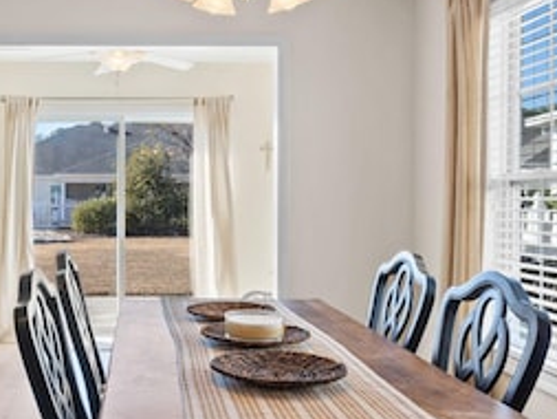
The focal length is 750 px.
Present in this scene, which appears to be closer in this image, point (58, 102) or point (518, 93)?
point (518, 93)

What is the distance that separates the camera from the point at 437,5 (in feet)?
12.8

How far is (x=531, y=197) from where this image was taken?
3.28 meters

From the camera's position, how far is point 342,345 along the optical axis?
235 centimetres

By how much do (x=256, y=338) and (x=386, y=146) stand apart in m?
2.15

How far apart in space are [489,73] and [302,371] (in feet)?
6.70

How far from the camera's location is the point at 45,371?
1.62 m

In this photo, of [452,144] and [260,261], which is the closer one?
[452,144]

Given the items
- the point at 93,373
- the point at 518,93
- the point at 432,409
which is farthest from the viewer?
the point at 518,93

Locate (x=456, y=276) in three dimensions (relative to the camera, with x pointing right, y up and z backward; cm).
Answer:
(76, -29, -351)

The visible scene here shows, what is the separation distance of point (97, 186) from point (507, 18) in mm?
3783

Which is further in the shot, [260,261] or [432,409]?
[260,261]

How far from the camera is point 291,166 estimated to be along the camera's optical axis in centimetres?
407

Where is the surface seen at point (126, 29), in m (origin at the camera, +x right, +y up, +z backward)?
(-0.80, 0.95, -3.86)

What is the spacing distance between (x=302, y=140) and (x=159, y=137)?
2.46 meters

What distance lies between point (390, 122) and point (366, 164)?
10.1 inches

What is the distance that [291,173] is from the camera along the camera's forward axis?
407 centimetres

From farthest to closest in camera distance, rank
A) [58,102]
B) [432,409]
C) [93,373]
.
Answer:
1. [58,102]
2. [93,373]
3. [432,409]

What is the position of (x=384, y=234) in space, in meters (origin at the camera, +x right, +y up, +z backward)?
(0.54, -0.13, -4.19)

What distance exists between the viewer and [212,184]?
20.4 ft

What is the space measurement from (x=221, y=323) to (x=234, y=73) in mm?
3999

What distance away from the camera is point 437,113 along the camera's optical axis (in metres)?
3.92

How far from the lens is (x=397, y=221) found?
13.8 feet
